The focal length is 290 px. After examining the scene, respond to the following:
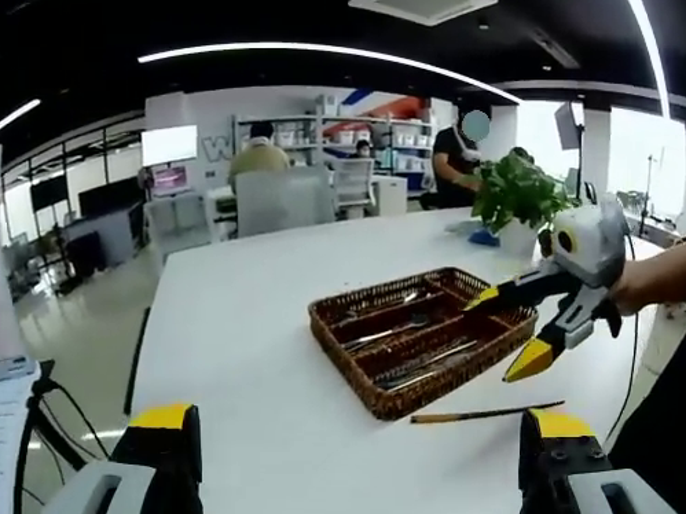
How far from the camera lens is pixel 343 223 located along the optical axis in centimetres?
124.6

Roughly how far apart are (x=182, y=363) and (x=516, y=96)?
6.31 meters

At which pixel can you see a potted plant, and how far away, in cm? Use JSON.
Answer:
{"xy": [518, 195], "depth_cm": 74.5}

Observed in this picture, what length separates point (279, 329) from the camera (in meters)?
0.52

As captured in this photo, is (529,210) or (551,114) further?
(551,114)

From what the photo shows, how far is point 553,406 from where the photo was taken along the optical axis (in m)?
0.29

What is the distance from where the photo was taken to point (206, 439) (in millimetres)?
279

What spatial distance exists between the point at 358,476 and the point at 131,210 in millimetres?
4385

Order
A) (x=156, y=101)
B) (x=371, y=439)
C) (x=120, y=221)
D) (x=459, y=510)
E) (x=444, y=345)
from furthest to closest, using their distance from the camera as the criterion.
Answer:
(x=156, y=101)
(x=120, y=221)
(x=444, y=345)
(x=371, y=439)
(x=459, y=510)

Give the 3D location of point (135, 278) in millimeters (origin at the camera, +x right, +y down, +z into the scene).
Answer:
(-2349, 202, 2658)

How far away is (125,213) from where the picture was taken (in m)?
3.13

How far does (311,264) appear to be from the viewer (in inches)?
32.33

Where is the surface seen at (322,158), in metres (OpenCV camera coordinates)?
(-0.360, -1.647, 4.673)

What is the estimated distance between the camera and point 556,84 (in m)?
3.21

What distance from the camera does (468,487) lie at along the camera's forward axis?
0.698 feet

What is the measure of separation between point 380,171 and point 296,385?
13.388 feet

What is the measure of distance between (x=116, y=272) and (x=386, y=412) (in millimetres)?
3891

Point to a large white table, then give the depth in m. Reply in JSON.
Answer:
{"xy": [238, 327], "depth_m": 0.528}

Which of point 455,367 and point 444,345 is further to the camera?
point 444,345
